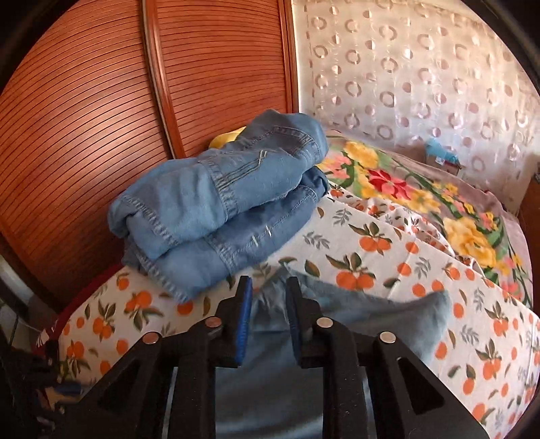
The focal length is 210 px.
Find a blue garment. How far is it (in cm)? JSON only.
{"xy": [203, 218], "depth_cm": 20.7}
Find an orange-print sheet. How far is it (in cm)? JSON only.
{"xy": [372, 246], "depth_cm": 22.6}
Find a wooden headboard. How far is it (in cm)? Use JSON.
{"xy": [126, 86], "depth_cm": 42.2}
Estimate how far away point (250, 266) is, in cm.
22.7
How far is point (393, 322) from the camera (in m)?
0.142
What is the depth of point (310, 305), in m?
0.098
